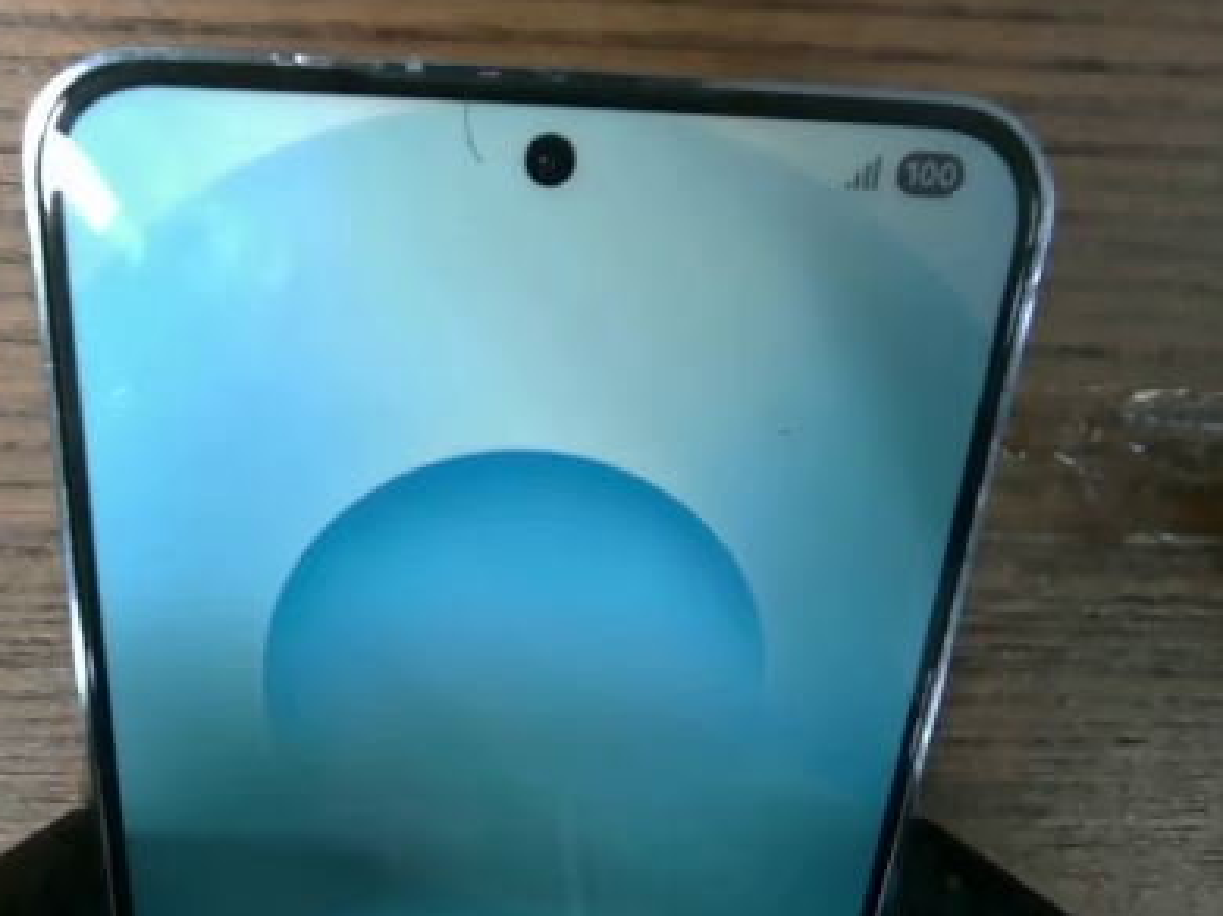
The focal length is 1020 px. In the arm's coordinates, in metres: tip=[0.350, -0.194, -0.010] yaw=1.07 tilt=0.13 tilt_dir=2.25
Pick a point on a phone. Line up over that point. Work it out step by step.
Phone: pixel (534, 346)
Going straight down, the gripper lands at: (493, 868)
Error right in the image ≈ 0.002 m
Error up in the image ≈ 0.050 m
Image right, in the arm's axes = (cos(yaw), sin(yaw)) = (cos(1.07), sin(1.07)) = (0.480, 0.877)
Image up, in the arm's axes = (-sin(yaw), cos(yaw)) = (-0.877, 0.480)
Move = error right * image right + error up * image up = 0.002 * (0.480, 0.877) + 0.050 * (-0.877, 0.480) = (-0.043, 0.026) m
New position = tip + move = (0.350, -0.194) + (-0.043, 0.026) = (0.307, -0.168) m
Distance to move = sqrt((-0.043)^2 + 0.026^2) = 0.050 m
Lined up before the move (within 0.02 m)? 0.050 >= 0.02, so no
